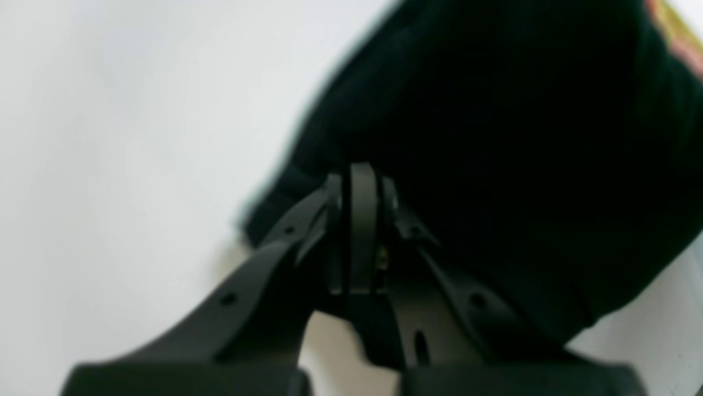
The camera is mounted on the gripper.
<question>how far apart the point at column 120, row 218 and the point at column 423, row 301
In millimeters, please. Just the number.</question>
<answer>212</answer>
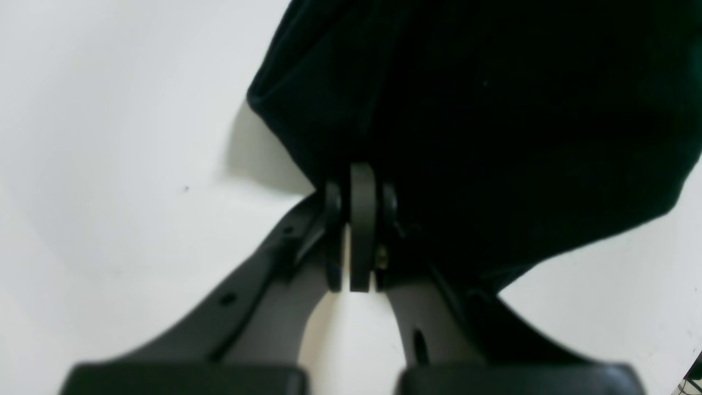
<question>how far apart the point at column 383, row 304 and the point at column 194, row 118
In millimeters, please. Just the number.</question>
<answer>115</answer>
